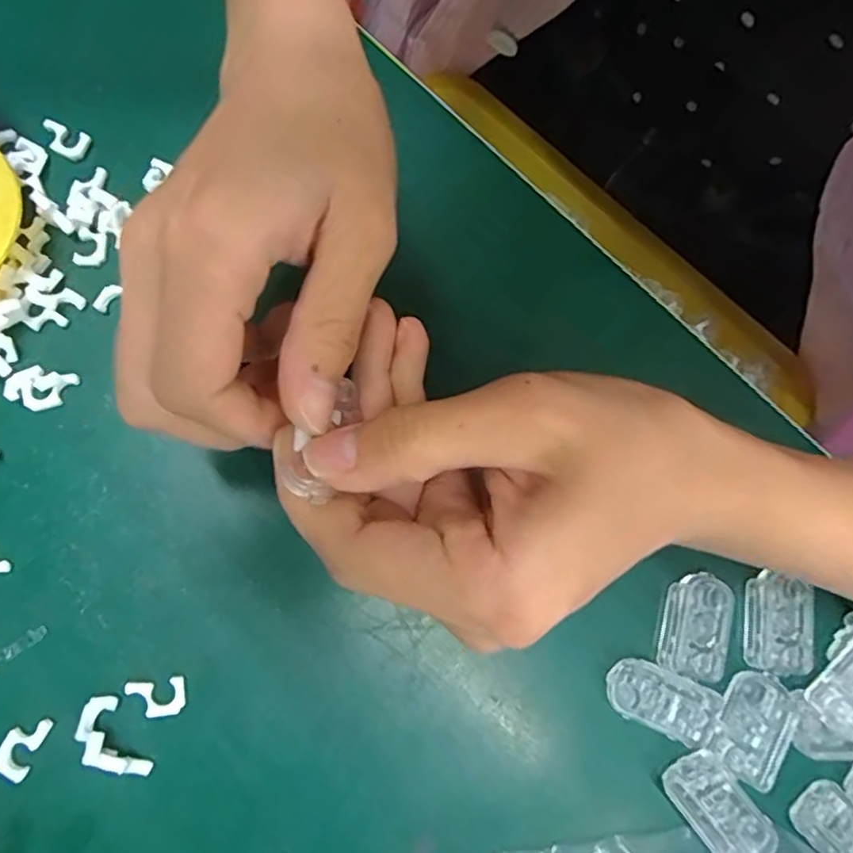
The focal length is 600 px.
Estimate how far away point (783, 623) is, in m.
0.21
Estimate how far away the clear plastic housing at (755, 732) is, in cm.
21.1
